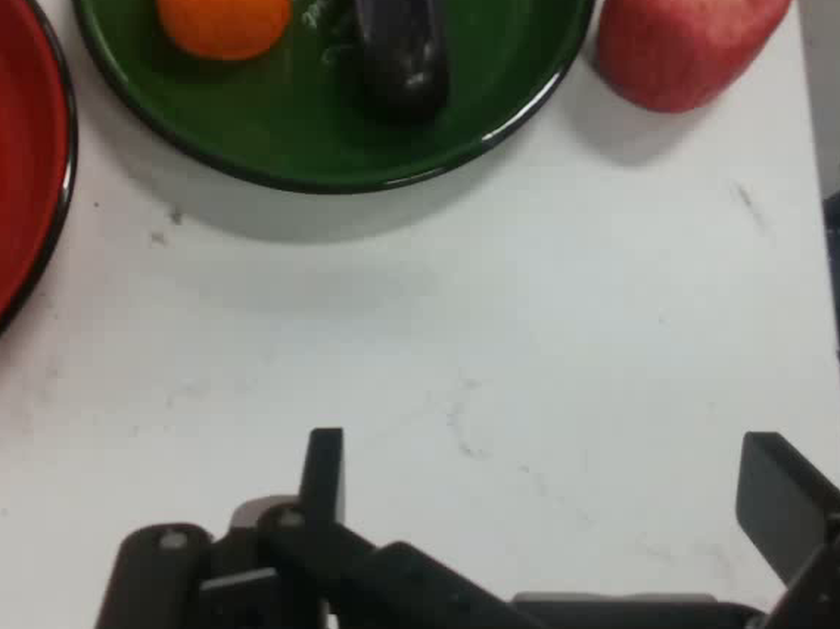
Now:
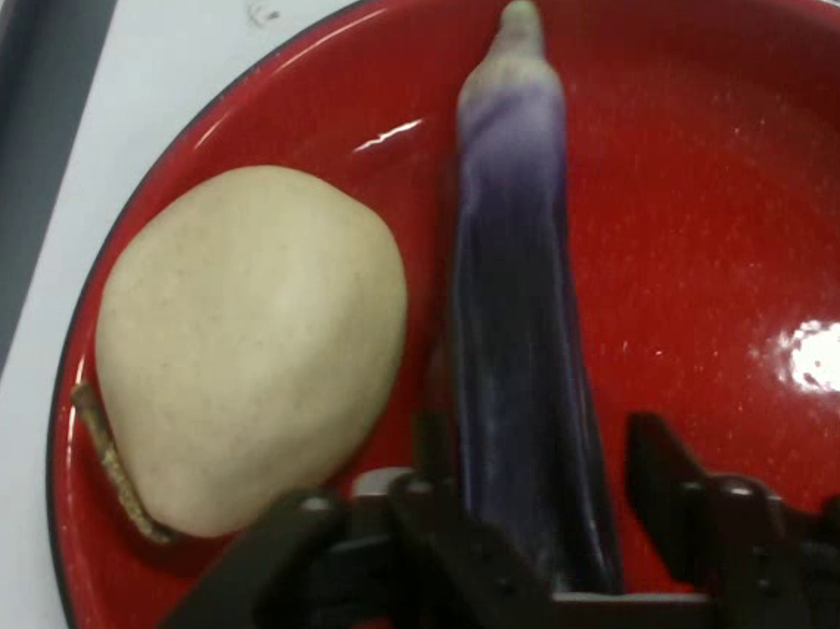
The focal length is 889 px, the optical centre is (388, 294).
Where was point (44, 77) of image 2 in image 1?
out of view
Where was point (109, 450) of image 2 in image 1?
out of view
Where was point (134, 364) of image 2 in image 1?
out of view
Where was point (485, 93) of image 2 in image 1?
out of view
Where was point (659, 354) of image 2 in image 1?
out of view
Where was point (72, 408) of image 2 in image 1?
out of view
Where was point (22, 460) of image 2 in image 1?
out of view
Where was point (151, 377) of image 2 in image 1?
out of view
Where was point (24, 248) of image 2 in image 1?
out of view
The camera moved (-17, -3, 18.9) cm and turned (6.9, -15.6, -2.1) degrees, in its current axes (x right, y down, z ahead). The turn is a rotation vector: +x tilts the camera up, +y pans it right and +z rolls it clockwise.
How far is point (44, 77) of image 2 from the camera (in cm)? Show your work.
In image 1: out of view, so can't triangulate
Estimated depth: about 32.0 cm
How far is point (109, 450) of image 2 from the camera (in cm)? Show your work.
In image 1: out of view, so can't triangulate
Estimated depth: about 20.3 cm
